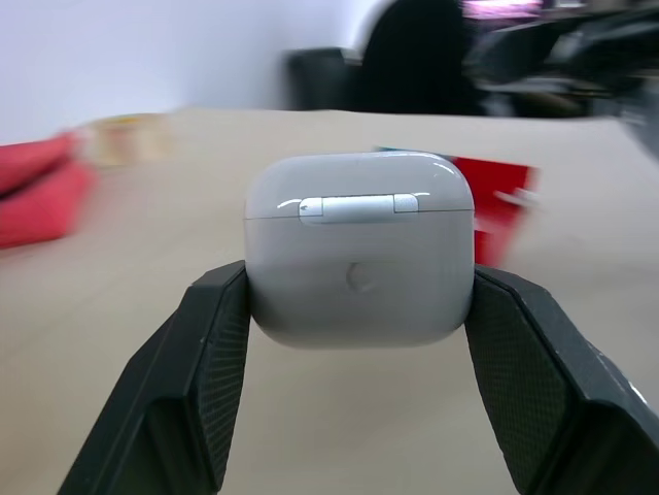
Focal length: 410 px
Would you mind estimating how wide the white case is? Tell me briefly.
roughly 0.049 metres

